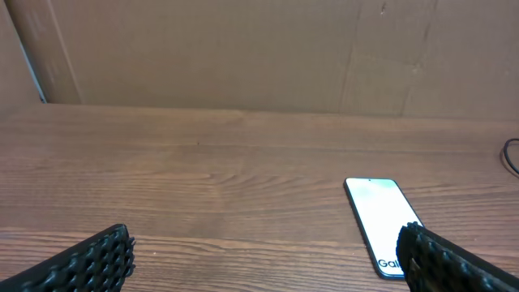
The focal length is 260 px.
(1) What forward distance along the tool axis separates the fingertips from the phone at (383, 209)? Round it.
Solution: About 19 cm
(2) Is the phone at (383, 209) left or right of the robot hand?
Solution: Right
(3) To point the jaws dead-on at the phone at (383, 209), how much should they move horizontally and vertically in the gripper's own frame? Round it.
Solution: 16 cm right and 15 cm down
